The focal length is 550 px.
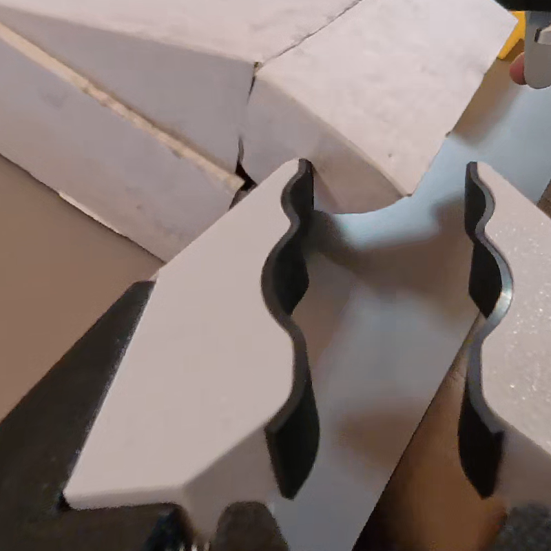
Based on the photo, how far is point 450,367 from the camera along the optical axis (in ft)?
0.751

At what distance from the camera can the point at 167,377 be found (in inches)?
3.28

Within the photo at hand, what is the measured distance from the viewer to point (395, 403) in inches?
8.12

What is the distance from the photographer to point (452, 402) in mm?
223

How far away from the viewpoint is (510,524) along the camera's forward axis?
0.059 metres

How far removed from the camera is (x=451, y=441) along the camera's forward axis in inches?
8.27

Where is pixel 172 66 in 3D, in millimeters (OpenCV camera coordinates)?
(-26, -58, 158)

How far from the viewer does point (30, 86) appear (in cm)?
18.4

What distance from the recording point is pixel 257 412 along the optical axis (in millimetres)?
76

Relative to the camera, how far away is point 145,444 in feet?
0.247
